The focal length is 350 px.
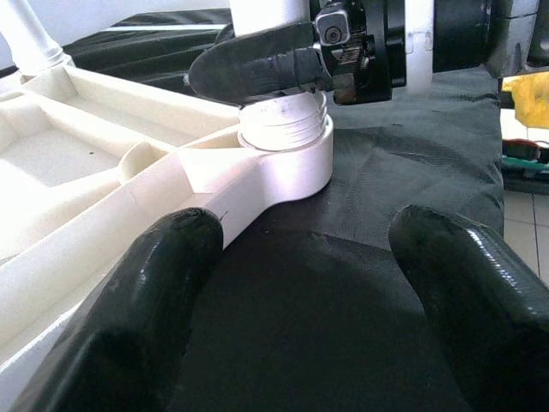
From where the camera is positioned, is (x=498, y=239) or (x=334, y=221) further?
(x=334, y=221)

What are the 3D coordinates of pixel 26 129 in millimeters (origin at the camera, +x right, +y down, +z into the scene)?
(-222, -69, 307)

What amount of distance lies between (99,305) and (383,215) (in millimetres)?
167

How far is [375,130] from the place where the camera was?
26.8cm

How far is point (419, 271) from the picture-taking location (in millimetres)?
85

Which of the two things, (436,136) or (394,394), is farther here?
(436,136)

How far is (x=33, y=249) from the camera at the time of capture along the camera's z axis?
14.7cm

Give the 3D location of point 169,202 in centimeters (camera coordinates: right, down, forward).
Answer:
(-6.3, -0.3, 20.2)

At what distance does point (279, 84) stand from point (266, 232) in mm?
86

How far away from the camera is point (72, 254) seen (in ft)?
0.533

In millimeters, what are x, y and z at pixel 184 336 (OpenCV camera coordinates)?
(-20, 28, 75)

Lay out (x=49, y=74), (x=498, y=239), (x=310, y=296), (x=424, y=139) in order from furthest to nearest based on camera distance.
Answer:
(x=49, y=74) → (x=424, y=139) → (x=310, y=296) → (x=498, y=239)

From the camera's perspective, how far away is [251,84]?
6.05 inches

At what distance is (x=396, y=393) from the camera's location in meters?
0.132

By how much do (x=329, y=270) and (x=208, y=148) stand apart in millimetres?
96

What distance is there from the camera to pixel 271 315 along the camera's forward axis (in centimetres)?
16.4

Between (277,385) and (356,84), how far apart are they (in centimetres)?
12.6

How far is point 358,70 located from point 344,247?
0.293 feet

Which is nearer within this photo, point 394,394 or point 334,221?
point 394,394

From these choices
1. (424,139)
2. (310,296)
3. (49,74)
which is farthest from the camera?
(49,74)

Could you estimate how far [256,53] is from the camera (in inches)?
5.68

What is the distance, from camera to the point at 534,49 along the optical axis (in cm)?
13.1

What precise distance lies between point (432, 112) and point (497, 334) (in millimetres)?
250
